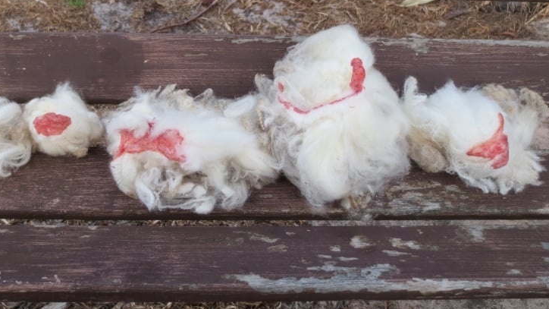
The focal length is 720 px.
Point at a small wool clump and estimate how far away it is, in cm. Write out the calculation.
Position in the image: (334, 120)
Edges: (308, 37), (361, 205)
Size in the image = sqrt((361 - 308)^2 + (205 - 37)^2) = 176 px
Real size: about 17.6 cm
Depth = focal length * real size / size in the image = 720 * 17.6 / 176 = 72.0 cm
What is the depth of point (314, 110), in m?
0.72
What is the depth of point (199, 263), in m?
0.66
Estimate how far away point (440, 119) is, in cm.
74.1
